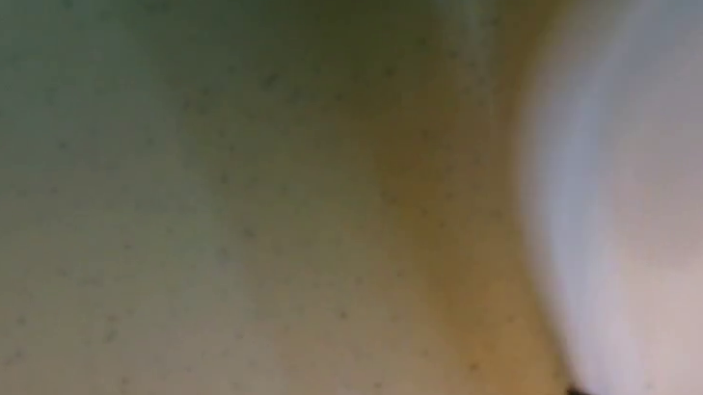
The range from the camera to the spot at column 601, row 250 is 0.137 m.
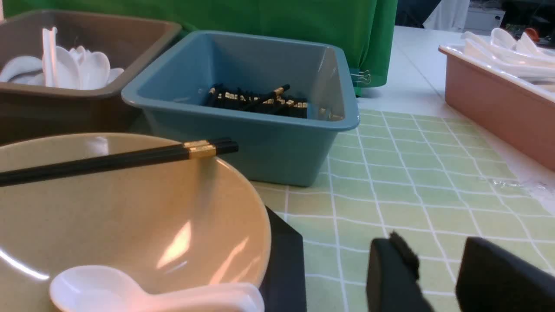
The range from the camera to the spot at column 434, row 235 is 0.380 m.
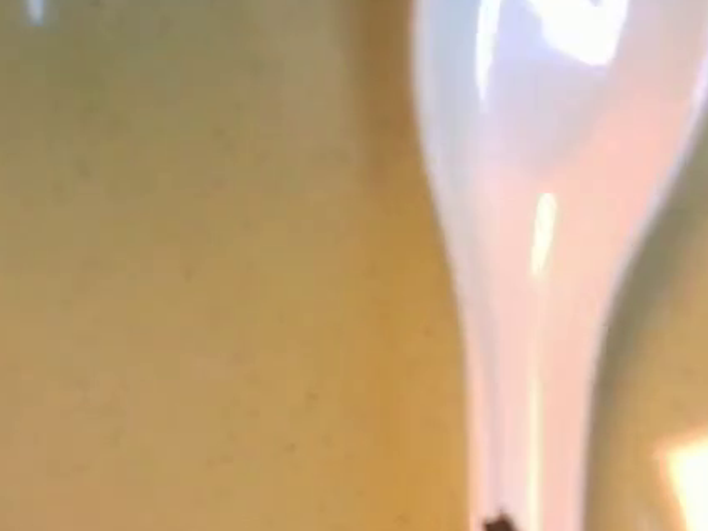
The range from the camera to the spot at column 517, row 471 is 0.235 m.
